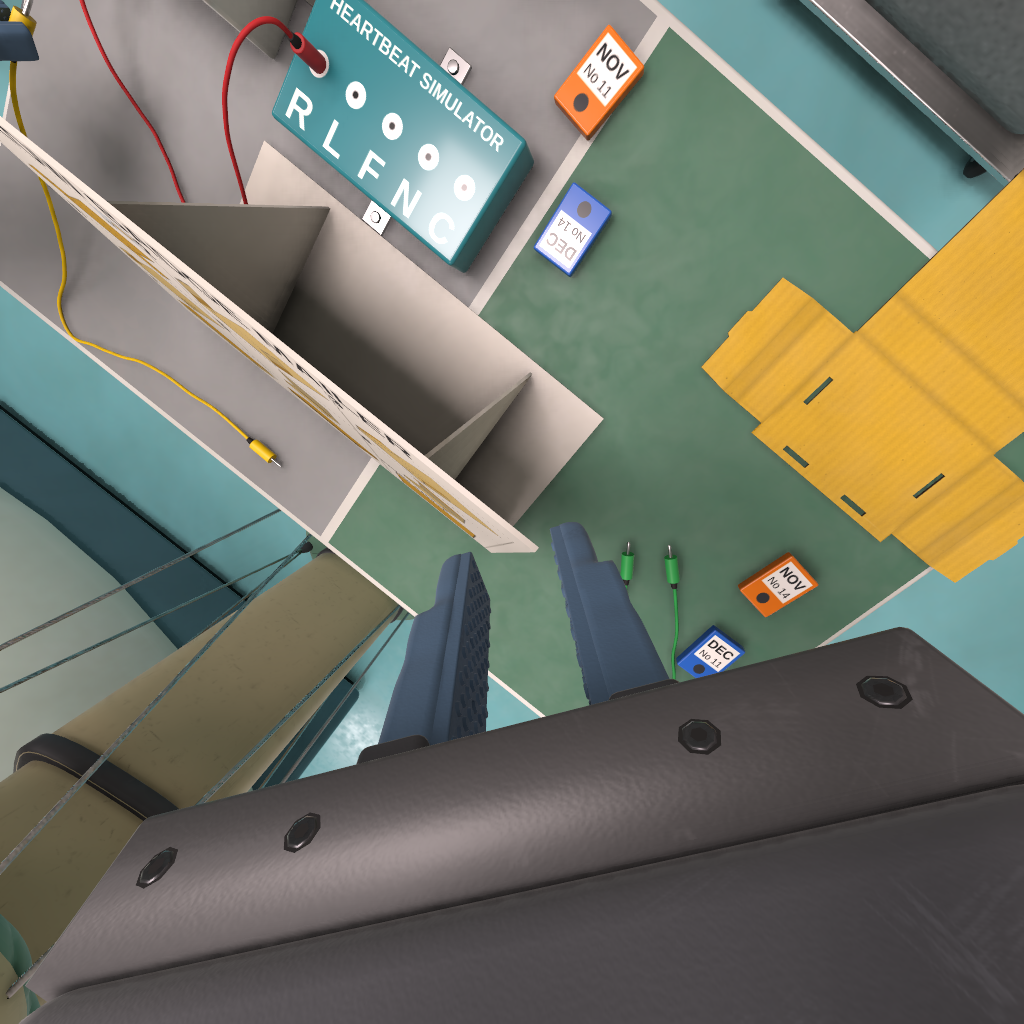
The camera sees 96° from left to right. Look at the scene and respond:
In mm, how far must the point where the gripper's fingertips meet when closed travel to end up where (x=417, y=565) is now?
425

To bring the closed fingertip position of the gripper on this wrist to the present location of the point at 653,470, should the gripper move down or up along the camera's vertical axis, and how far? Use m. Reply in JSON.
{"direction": "up", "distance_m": 0.059}

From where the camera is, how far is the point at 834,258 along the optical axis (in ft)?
1.251

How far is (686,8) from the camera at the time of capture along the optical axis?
984mm

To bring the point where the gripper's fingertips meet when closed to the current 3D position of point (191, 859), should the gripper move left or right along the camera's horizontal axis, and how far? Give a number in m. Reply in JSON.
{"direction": "left", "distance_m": 0.044}

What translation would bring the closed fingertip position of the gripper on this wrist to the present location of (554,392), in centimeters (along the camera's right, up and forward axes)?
(4.0, 13.6, 30.7)

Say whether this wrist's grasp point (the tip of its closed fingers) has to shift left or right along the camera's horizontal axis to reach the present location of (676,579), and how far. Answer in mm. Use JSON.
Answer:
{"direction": "right", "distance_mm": 170}

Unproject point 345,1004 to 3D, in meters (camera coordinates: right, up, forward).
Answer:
(-0.015, -0.043, 0.040)

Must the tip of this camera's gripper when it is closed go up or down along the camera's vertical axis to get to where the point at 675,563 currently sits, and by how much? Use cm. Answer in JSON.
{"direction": "down", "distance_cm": 3.6}

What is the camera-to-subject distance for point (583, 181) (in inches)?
15.77

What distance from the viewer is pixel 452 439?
1.067 ft

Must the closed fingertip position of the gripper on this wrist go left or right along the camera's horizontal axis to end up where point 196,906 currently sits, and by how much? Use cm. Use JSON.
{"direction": "left", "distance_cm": 3.9}

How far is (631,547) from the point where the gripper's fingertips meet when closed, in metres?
0.366

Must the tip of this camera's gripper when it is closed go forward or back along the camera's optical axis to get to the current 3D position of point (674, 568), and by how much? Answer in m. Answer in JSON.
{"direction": "forward", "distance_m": 0.328}

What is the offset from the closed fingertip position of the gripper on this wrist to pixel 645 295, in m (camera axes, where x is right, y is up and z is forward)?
(0.119, 0.213, 0.266)

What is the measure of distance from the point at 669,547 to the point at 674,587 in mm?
46

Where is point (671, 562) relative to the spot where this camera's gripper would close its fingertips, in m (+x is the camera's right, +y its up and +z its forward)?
(0.163, -0.035, 0.326)

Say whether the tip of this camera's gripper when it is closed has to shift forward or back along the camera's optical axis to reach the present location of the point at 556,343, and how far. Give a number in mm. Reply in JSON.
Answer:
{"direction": "forward", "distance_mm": 295}
